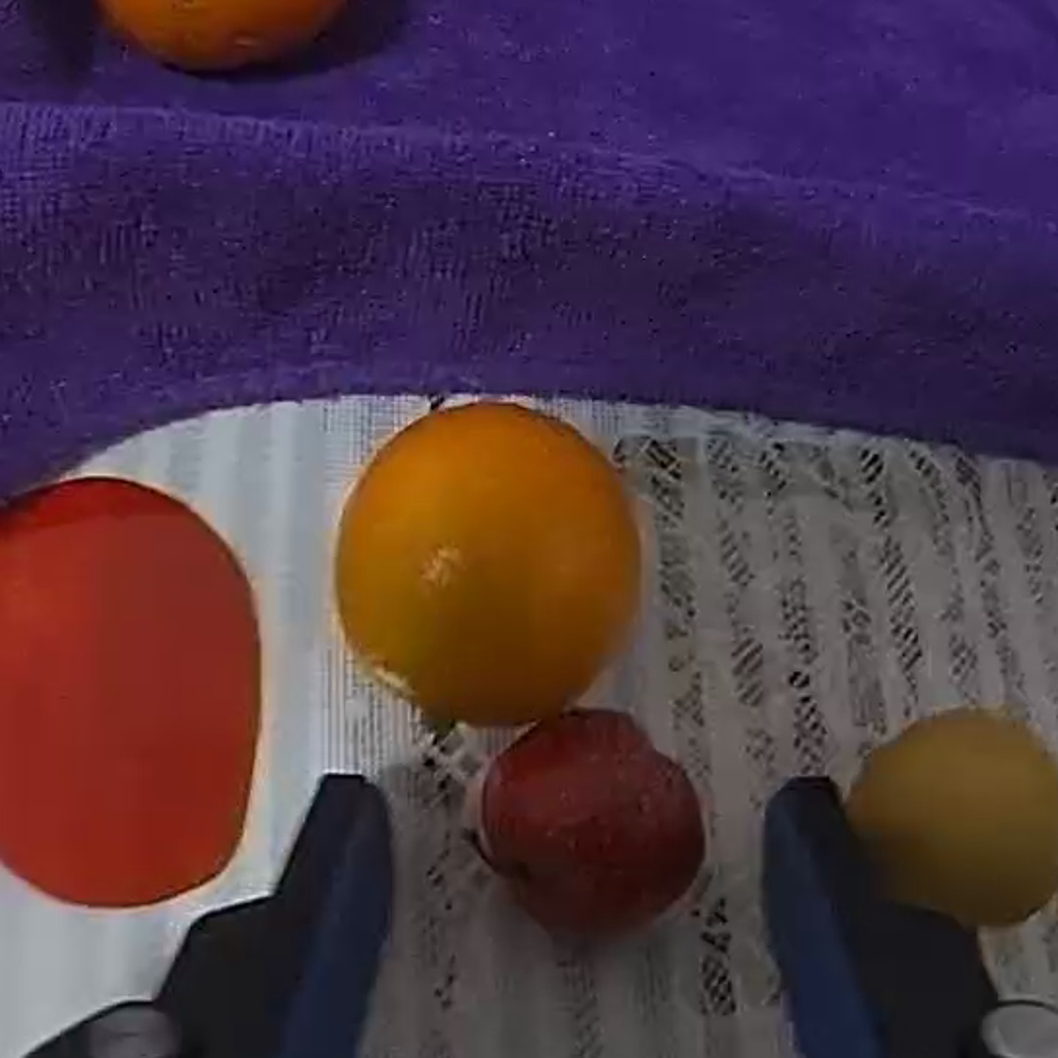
> Getting the small dark red fruit at (x=589, y=820) to the purple towel at (x=793, y=74) means moving it which way on screen, right or left?
right
> Is the 1 cm finger gap wide enough to fit the small dark red fruit at (x=589, y=820)?
no
> Seen from the camera, does the small dark red fruit at (x=589, y=820) have to move closer or farther to get over to the purple towel at (x=793, y=74)?
farther
> If someone slid the small dark red fruit at (x=589, y=820) over to the purple towel at (x=793, y=74), would it travel up or down in the frame?
up
